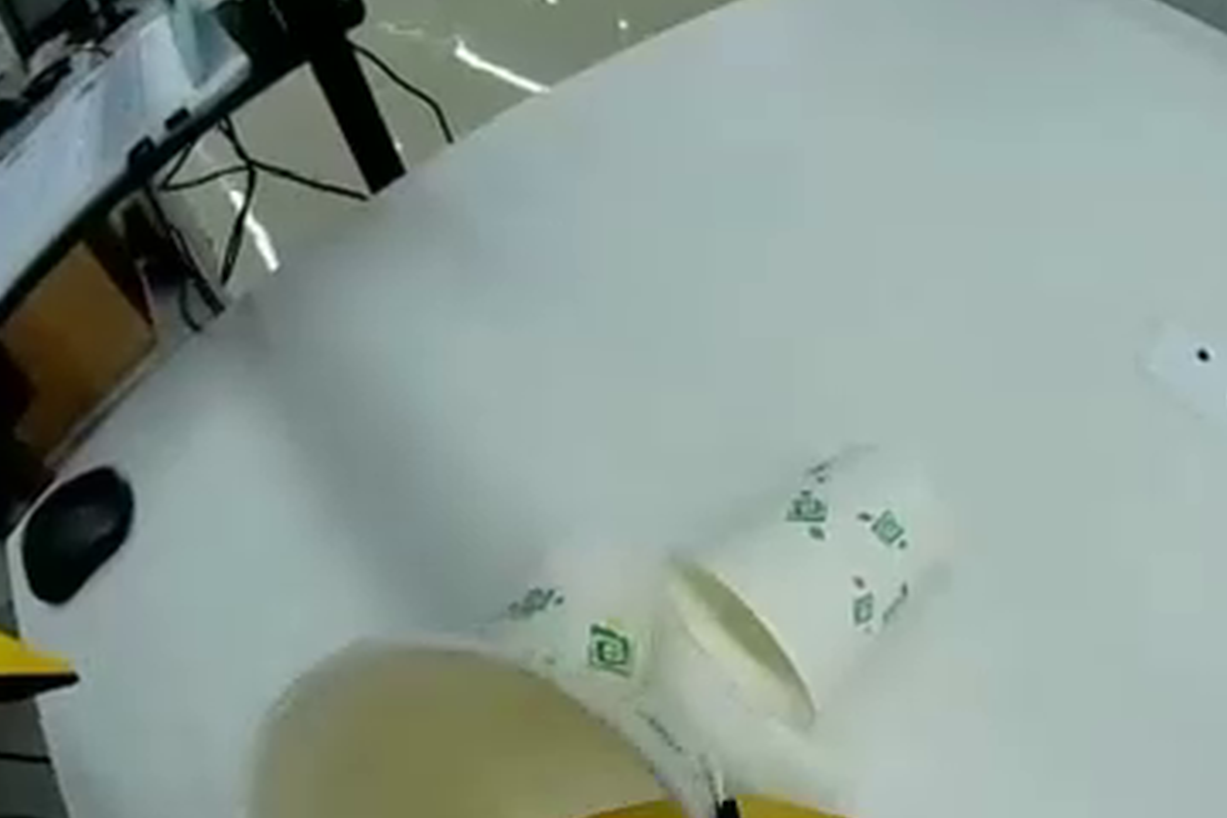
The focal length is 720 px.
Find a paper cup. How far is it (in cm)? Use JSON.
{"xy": [789, 598], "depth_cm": 20.4}
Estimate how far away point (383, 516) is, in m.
0.30
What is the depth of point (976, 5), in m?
0.56
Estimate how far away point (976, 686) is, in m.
0.25
